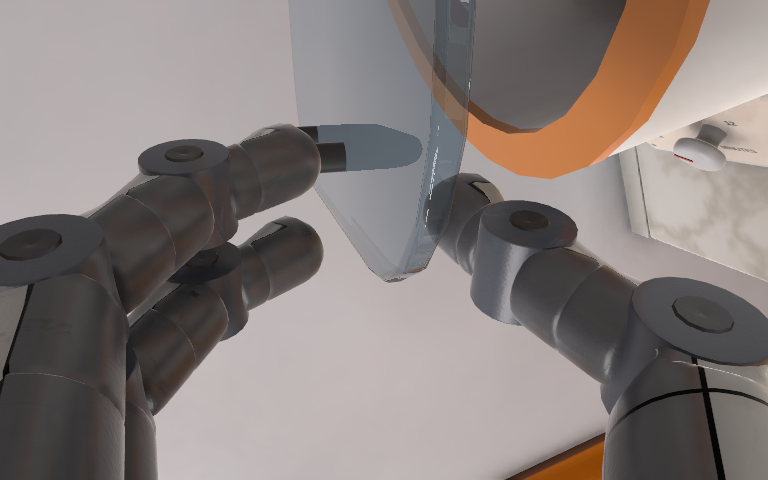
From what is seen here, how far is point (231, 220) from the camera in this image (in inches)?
4.18

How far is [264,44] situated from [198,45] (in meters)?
0.047

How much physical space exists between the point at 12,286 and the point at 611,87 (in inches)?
5.96

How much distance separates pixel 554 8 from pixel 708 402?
29.3cm

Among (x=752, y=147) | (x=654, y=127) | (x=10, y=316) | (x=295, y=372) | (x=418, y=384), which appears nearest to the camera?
(x=10, y=316)

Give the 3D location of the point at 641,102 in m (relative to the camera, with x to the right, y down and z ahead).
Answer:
(0.069, -0.037, 0.148)

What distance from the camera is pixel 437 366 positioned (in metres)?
0.519

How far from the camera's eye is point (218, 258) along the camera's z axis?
0.373 ft

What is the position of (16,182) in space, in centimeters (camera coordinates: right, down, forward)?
(-26.1, -4.1, 39.2)

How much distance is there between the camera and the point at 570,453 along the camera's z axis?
22.87 inches

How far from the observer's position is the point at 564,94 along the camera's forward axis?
0.863ft

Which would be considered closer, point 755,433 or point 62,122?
point 755,433

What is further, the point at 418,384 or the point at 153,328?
the point at 418,384

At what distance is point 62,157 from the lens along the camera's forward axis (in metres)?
0.394

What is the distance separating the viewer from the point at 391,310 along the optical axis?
1.612 ft

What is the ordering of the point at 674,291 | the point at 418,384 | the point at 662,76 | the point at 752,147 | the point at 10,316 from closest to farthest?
1. the point at 10,316
2. the point at 674,291
3. the point at 662,76
4. the point at 752,147
5. the point at 418,384

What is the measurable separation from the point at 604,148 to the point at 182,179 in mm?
131

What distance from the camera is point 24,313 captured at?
61mm

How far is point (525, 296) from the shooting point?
98 millimetres

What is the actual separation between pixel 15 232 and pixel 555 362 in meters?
0.539

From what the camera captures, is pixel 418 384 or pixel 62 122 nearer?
pixel 62 122

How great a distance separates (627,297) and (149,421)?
77 mm

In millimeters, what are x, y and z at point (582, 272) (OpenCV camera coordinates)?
(33, 5, 93)
